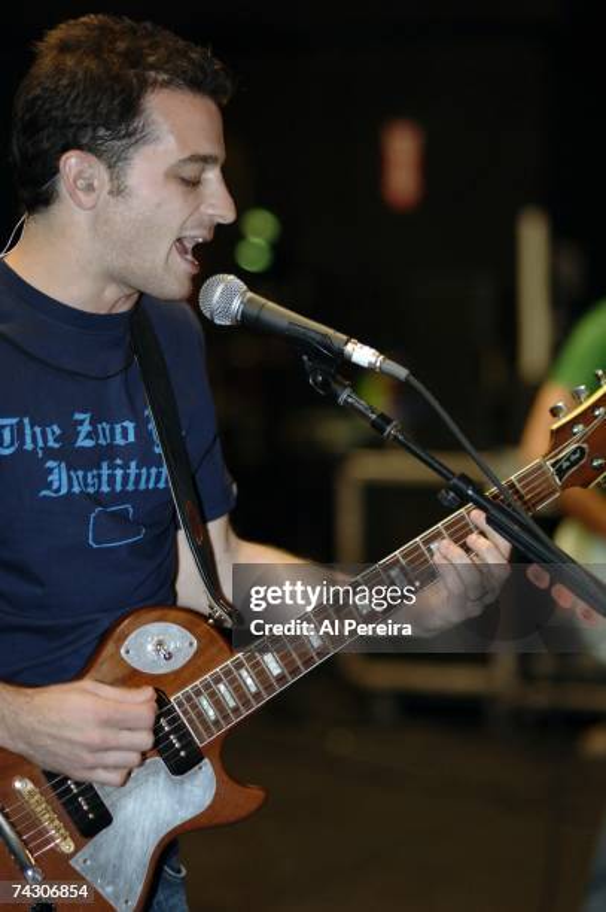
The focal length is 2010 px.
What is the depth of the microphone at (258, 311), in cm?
195.3
